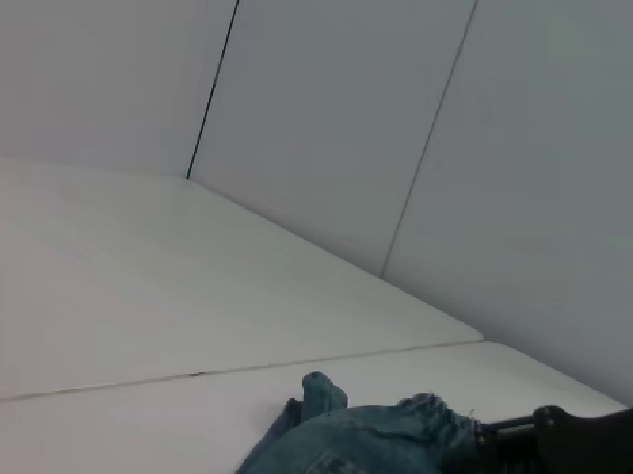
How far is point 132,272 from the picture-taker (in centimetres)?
79.9

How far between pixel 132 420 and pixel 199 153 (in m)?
0.852

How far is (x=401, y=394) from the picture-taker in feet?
2.351

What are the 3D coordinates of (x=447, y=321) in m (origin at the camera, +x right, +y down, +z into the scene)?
(0.156, 0.101, 0.996)

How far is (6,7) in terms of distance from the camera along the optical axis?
1.002m

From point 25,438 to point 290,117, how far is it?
82.2 centimetres

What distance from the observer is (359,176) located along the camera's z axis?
1149mm

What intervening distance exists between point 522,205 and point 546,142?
0.079 meters

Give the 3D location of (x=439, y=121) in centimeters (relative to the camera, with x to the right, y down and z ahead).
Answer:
(15.9, -15.1, 107.6)

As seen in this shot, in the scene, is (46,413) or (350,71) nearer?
(46,413)

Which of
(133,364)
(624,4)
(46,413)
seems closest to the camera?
(46,413)

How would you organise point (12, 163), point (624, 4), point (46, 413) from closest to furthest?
point (46, 413) < point (624, 4) < point (12, 163)

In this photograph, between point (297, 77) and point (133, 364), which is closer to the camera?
point (133, 364)

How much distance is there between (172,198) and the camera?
3.827 ft

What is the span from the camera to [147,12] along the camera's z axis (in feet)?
3.782

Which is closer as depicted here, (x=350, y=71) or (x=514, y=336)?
(x=514, y=336)

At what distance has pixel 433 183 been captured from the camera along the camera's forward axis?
1.080 m

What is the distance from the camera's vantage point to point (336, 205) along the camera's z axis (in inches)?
46.07

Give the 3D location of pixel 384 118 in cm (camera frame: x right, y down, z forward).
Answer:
(9.2, -16.2, 112.5)

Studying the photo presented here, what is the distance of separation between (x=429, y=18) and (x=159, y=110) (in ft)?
1.396

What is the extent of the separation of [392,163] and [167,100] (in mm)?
368

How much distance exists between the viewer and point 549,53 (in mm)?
992

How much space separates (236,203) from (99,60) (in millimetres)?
303
